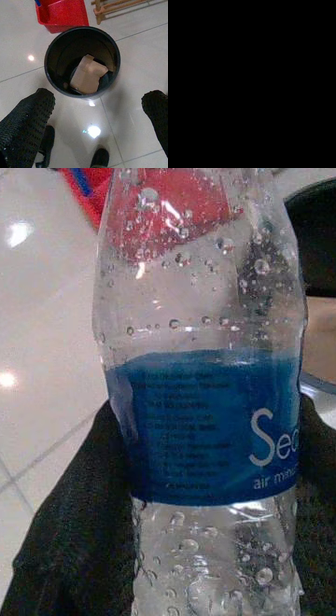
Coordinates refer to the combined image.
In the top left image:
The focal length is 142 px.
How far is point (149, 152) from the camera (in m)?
0.595
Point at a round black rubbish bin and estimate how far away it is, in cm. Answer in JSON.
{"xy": [62, 52], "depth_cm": 55.9}
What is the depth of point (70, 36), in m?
0.521
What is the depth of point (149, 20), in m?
0.709
